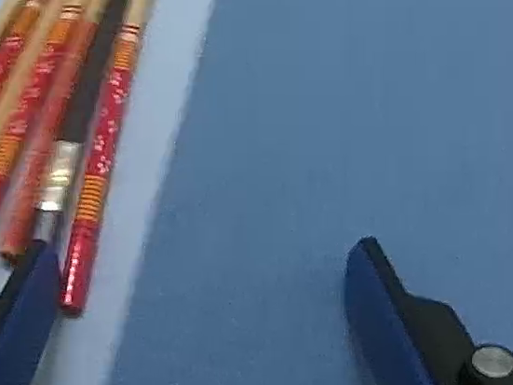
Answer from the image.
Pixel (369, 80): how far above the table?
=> 0.0 cm
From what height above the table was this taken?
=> 12.1 cm
